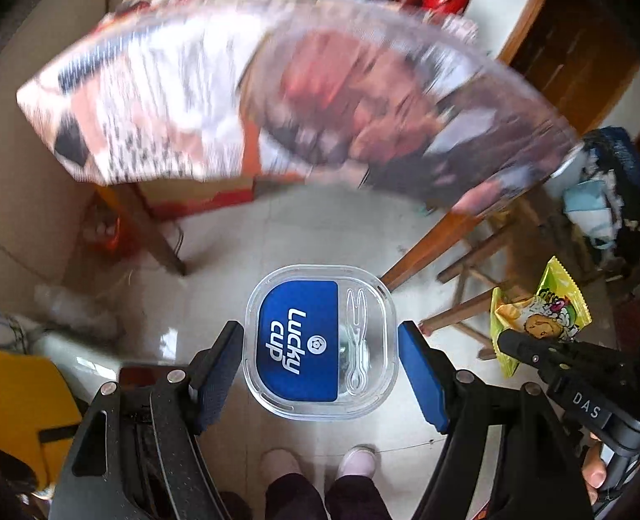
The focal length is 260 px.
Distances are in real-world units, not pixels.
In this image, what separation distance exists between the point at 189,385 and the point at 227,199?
0.856m

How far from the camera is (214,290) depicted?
0.752 meters

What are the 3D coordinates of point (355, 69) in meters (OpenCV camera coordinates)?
(0.030, -0.161, 0.170)

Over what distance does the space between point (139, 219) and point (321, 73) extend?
493 millimetres

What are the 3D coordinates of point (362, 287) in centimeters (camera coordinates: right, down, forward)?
(1.8, 1.2, 11.0)

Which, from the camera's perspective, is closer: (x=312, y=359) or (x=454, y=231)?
(x=312, y=359)

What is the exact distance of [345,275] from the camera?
0.111 meters

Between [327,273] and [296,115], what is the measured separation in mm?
184

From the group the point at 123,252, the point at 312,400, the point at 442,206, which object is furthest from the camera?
the point at 123,252

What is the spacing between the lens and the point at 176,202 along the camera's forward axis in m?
0.749

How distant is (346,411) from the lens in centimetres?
9.0

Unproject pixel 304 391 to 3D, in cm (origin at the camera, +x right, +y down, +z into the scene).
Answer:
(-0.6, 5.2, 9.2)

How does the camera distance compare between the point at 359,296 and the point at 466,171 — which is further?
the point at 466,171

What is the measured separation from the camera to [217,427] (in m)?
0.581

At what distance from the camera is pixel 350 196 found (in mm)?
992

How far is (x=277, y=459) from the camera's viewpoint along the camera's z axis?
0.546 meters

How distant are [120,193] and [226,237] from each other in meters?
0.476

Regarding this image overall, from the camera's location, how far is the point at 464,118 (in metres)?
0.199

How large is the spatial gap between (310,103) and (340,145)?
6.2cm

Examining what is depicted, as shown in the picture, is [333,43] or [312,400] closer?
[312,400]

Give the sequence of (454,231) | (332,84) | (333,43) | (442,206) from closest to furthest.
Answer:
(333,43)
(332,84)
(442,206)
(454,231)

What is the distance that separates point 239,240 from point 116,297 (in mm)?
500

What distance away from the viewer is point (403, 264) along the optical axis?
2.129ft
